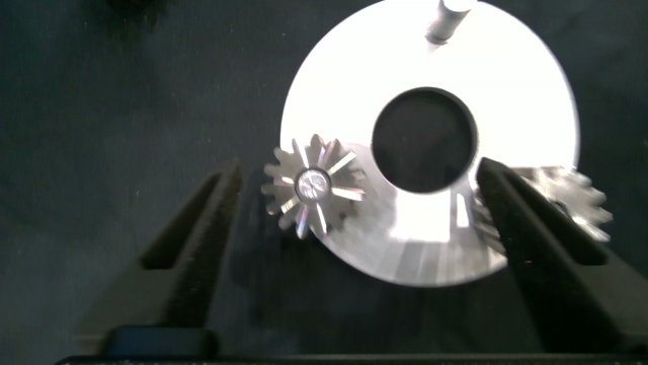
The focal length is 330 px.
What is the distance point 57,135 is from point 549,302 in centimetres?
23.1

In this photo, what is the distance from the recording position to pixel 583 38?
0.513ft

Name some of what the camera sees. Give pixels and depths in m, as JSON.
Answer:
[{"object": "white carrier disc", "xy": [516, 91], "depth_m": 0.153}]

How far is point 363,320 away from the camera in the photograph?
0.167 metres

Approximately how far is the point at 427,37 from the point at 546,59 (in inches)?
2.19

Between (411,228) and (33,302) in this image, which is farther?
(33,302)

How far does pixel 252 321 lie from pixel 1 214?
151 mm

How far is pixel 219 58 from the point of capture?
169mm

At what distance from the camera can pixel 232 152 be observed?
0.169 metres

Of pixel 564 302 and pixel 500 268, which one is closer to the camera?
pixel 564 302

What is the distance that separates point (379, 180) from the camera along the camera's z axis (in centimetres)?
15.9

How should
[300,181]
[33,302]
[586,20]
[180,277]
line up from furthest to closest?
[33,302] > [586,20] > [300,181] > [180,277]

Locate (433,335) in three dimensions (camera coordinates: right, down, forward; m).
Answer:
(0.053, 0.077, 0.165)

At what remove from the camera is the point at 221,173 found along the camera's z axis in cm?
11.2

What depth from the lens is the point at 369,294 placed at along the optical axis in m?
0.167

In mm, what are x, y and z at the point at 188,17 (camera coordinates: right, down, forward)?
(-72, -86, 170)

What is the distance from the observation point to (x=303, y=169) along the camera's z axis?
0.447 feet

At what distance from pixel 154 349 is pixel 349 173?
0.094 meters
